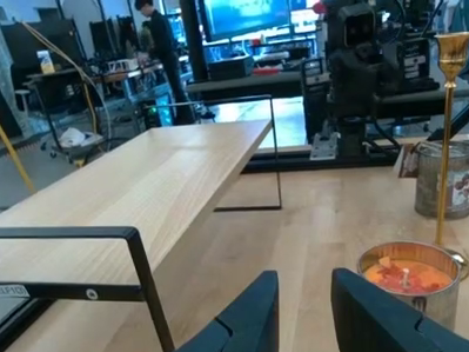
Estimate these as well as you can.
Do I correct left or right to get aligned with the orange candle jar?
Right.
